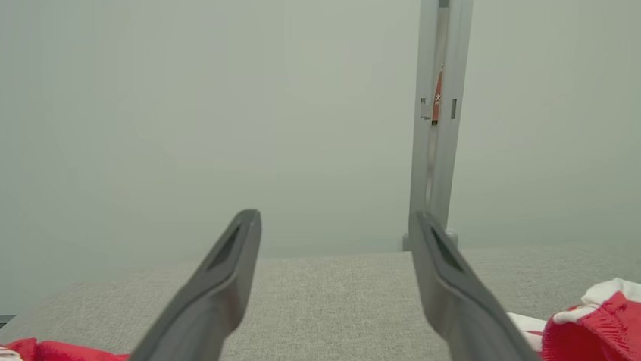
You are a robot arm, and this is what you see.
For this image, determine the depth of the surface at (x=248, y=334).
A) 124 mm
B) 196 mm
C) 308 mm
C)
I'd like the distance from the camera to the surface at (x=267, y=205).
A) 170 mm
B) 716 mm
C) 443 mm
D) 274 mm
B)
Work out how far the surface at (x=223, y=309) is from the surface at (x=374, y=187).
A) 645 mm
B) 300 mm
A)
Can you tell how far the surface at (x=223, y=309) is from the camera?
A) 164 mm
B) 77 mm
B)
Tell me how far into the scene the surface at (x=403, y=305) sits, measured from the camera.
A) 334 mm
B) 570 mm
A)
